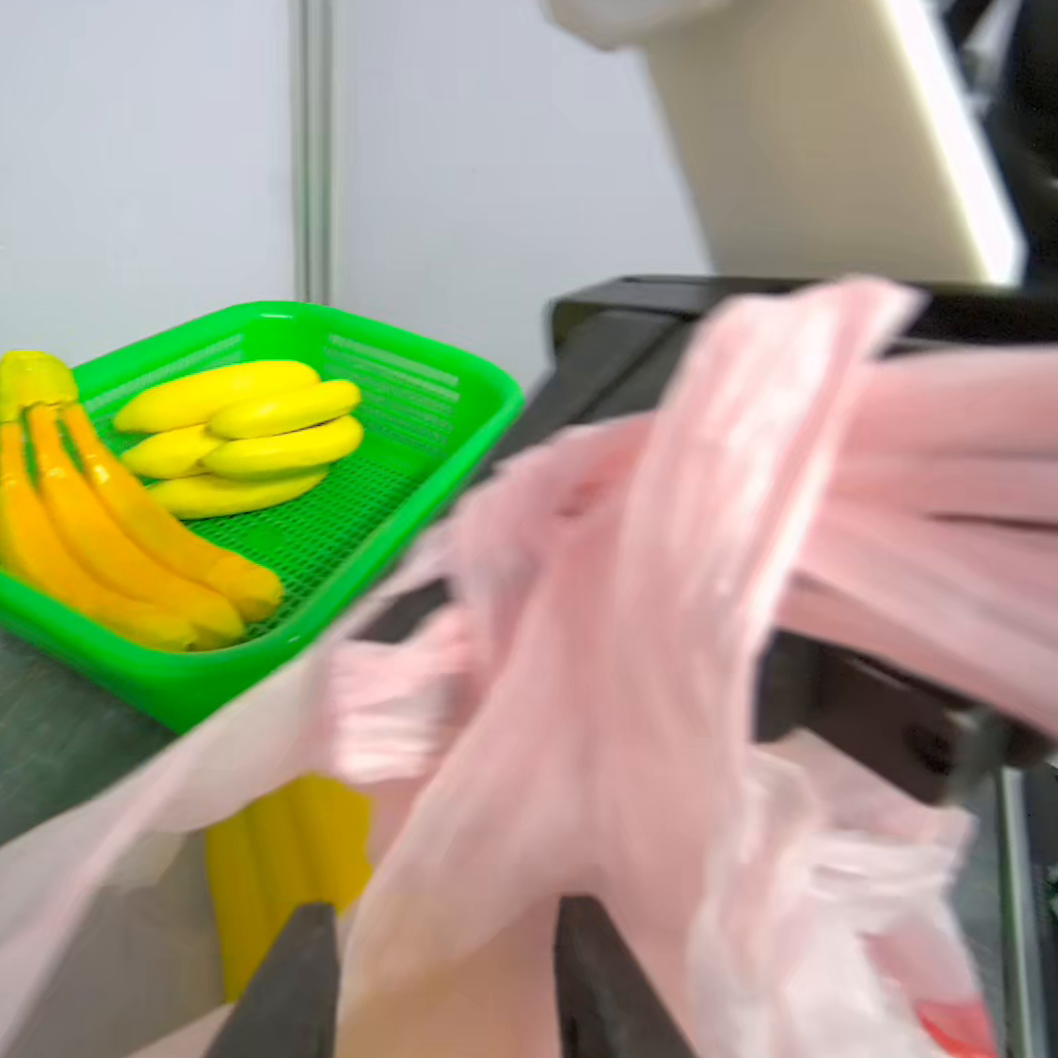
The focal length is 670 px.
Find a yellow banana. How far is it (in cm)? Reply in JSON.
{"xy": [309, 406], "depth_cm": 49.2}
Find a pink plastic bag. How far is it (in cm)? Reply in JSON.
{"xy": [693, 547], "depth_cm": 6.4}
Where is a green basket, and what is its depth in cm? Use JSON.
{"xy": [441, 406], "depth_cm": 56.0}
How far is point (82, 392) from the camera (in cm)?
44.1
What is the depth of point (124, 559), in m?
0.404
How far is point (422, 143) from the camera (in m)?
0.665
